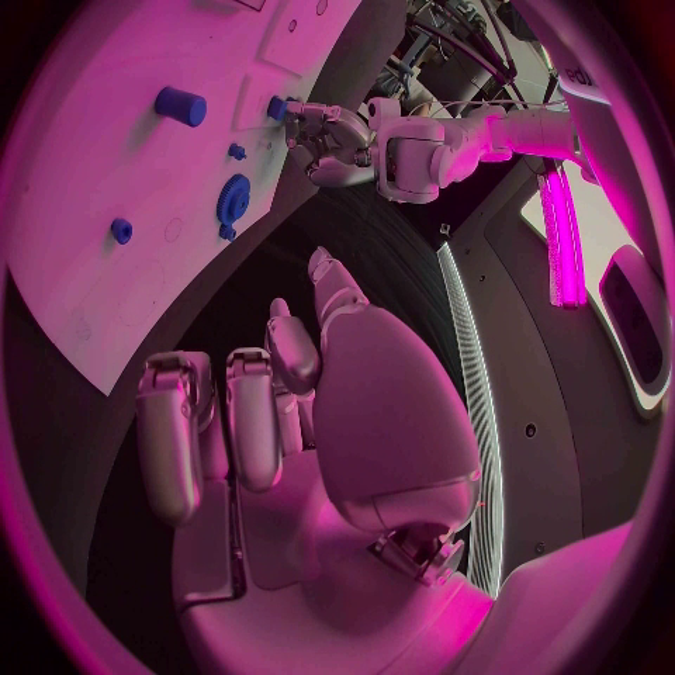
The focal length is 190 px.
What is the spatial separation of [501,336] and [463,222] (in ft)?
6.01

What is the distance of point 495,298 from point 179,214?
216.8 centimetres

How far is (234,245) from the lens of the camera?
0.32 meters

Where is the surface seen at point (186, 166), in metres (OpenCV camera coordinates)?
(-0.133, -0.125, 0.114)

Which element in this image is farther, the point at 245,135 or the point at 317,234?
the point at 317,234

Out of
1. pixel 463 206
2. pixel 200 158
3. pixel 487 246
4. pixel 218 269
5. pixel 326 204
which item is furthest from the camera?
pixel 463 206

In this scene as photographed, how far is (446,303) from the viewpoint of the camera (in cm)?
188.8

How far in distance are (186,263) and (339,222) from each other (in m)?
1.20

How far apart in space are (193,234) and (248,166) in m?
0.11

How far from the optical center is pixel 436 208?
2350 millimetres

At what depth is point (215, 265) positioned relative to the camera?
0.938 feet

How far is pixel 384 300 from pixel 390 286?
0.600 feet

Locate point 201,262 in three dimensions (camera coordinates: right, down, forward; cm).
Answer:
(-18.9, -8.8, 22.8)

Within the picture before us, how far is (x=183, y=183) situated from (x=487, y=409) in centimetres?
175.8

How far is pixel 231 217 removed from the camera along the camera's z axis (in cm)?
21.9

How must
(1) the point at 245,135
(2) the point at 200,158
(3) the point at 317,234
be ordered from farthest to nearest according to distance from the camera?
(3) the point at 317,234 → (1) the point at 245,135 → (2) the point at 200,158

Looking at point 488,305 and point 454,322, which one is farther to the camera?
point 454,322

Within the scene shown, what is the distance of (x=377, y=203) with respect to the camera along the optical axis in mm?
2016

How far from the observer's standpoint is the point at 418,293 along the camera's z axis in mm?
1493

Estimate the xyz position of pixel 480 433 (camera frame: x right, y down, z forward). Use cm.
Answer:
(109.0, 56.9, 107.5)

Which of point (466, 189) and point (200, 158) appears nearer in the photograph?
point (200, 158)

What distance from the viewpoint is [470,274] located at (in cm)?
184.4

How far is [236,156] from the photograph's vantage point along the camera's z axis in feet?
0.53
